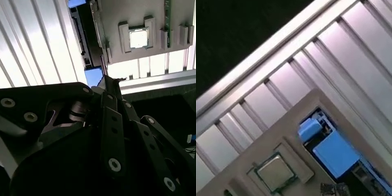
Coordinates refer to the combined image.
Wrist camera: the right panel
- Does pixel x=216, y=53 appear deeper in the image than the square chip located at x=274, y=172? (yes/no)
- yes
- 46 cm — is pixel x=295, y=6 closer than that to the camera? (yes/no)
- no
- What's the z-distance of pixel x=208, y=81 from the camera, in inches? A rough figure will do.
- Its depth is about 46 in.
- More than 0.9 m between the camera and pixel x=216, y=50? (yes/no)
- yes
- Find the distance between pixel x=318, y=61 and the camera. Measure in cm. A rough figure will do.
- Its depth is about 36 cm.
